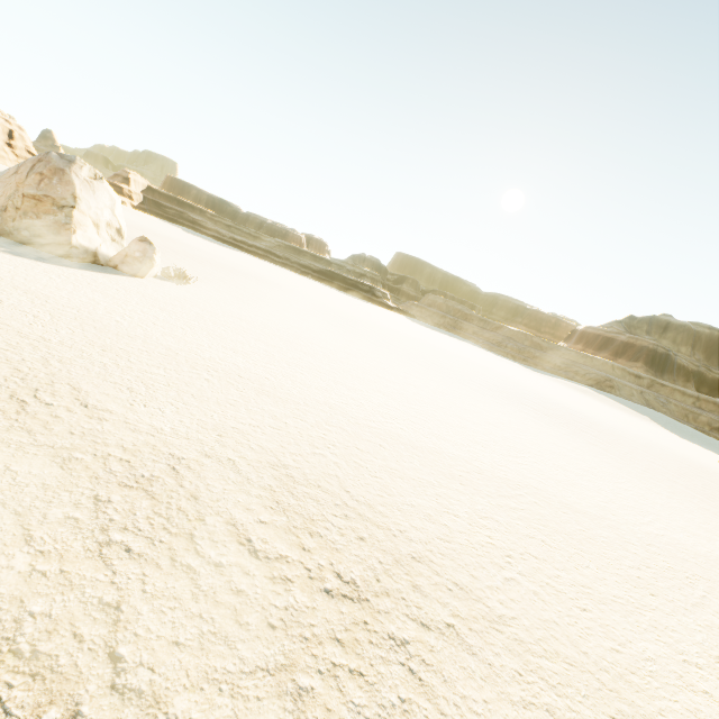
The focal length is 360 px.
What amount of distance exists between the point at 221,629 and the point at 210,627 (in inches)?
3.9

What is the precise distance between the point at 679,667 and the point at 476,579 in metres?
2.95

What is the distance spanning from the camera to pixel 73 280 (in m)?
11.9

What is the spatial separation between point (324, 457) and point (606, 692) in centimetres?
481

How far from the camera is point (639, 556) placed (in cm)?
793

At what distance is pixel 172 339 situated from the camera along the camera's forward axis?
995 centimetres

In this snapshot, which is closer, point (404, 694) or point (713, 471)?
point (404, 694)

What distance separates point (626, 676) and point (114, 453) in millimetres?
7066

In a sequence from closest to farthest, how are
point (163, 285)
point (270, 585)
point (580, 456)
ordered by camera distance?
point (270, 585), point (580, 456), point (163, 285)

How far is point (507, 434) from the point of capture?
14242mm

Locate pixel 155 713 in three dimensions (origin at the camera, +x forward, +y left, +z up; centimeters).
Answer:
(247, 140, -244)

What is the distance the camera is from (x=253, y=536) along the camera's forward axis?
4312 mm

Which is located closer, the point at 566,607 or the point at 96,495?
the point at 96,495

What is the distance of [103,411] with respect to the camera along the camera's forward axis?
5570mm

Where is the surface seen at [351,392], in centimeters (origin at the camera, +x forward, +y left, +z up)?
(1159, 27, -107)

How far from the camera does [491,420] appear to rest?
15.5 metres

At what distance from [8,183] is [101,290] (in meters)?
7.57

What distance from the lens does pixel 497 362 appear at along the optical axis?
62281 mm

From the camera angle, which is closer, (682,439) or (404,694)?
(404,694)

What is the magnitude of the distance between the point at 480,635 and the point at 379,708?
1.70 meters

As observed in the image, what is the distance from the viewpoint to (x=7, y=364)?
19.0 ft

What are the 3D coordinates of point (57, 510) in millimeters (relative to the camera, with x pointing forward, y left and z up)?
(3664, 3074, -1540)

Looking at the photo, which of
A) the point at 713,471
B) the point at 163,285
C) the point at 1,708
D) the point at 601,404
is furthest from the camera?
the point at 601,404
